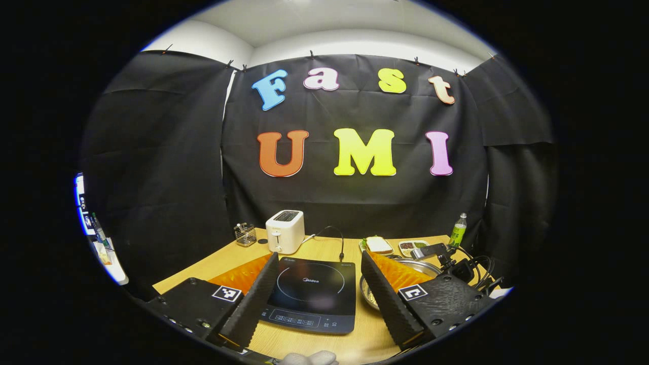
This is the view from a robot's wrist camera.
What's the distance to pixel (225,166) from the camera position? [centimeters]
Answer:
I'd say 85.9 centimeters.
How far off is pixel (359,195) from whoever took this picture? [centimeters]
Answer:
Around 83.6 centimeters.
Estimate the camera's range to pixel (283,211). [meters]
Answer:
I'd estimate 0.727 meters.
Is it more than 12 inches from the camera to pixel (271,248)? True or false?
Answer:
true
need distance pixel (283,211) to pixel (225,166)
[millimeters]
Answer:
Roughly 507 millimeters.
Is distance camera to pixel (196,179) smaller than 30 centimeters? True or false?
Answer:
false
